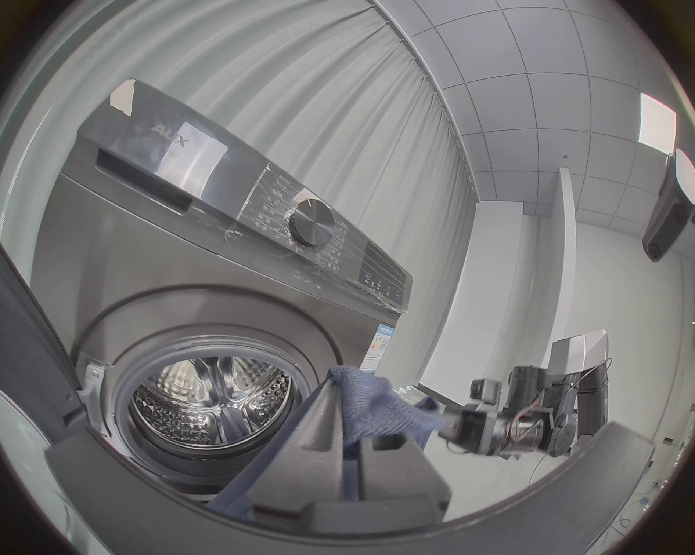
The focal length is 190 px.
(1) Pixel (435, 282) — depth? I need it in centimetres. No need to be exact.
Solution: 181
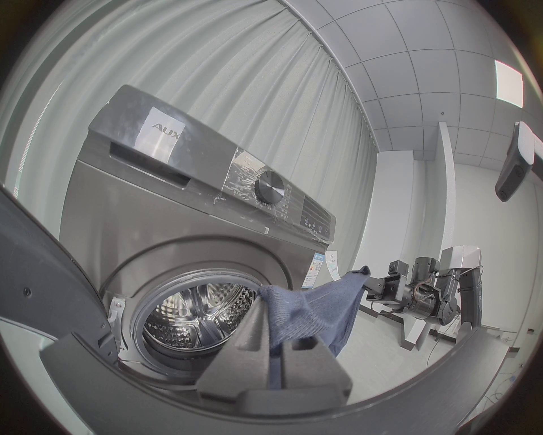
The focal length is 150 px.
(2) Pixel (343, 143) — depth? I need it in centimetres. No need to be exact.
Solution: 146
